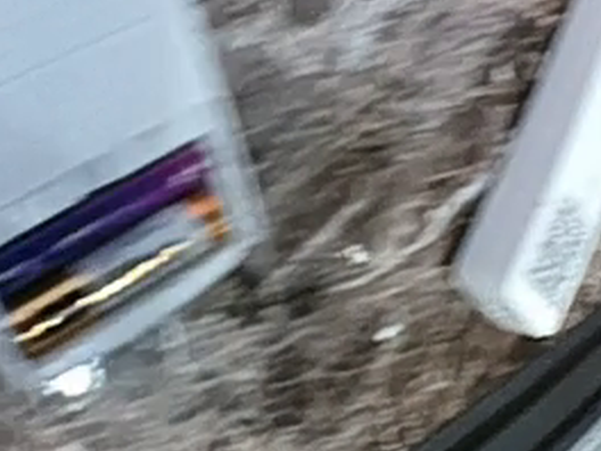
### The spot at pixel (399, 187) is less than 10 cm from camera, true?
No.

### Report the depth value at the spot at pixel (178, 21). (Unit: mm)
It's 119 mm away.

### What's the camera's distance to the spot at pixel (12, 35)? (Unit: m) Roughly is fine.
About 0.10 m.

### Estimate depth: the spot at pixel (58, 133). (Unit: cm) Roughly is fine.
Close to 11 cm.

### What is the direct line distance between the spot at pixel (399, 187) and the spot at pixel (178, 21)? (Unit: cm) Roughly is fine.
approx 9 cm

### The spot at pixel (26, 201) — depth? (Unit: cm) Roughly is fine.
Maybe 11 cm.

